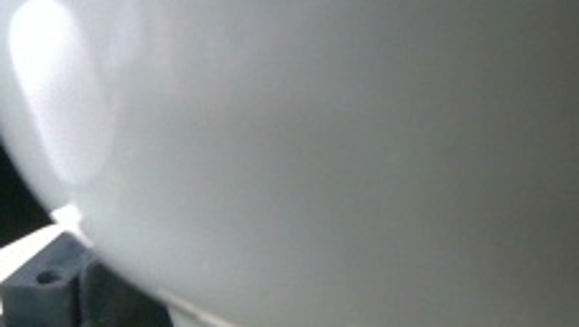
How far does the camera sit from the spot at (x=399, y=197), in cm? No need to be exact. Use a full sentence.
=> The camera sees the spot at (x=399, y=197) at a depth of 5 centimeters.
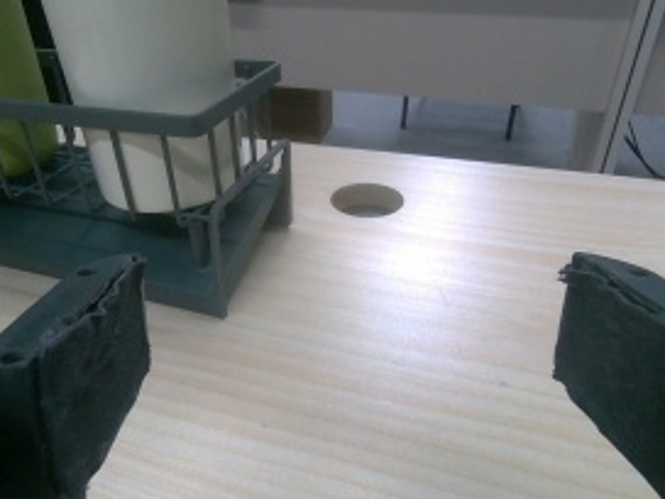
How far does the camera sit from the spot at (x=651, y=113), in cm? No need to be exact. Use a full sentence.
=> The camera sees the spot at (x=651, y=113) at a depth of 145 centimeters.
